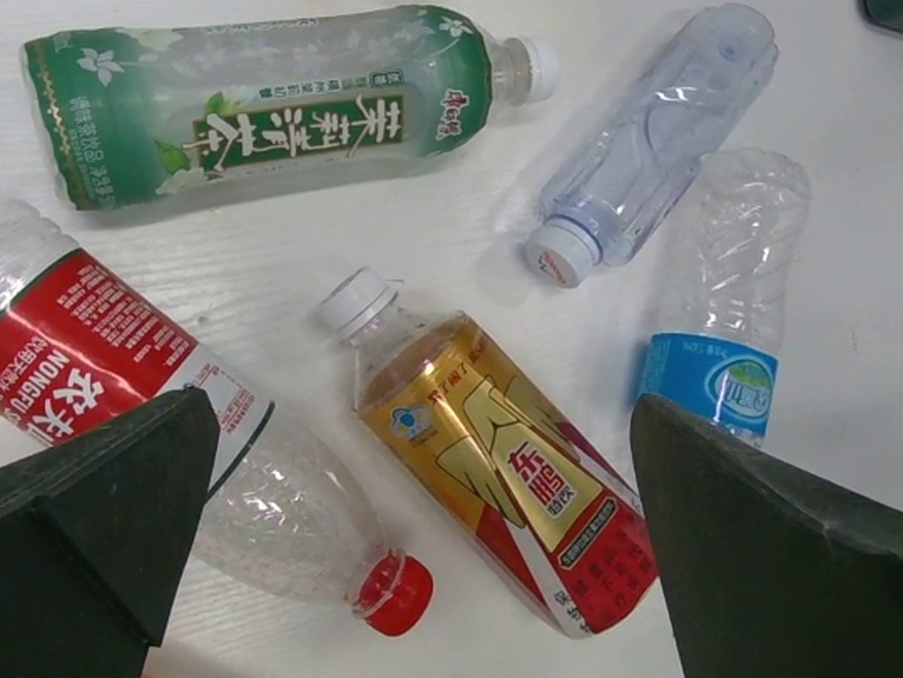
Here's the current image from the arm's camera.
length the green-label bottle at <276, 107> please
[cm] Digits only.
20.3
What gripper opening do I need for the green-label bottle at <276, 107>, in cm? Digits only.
5.6
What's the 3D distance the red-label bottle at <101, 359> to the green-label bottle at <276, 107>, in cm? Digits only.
11.0
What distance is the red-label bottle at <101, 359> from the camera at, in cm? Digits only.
23.9
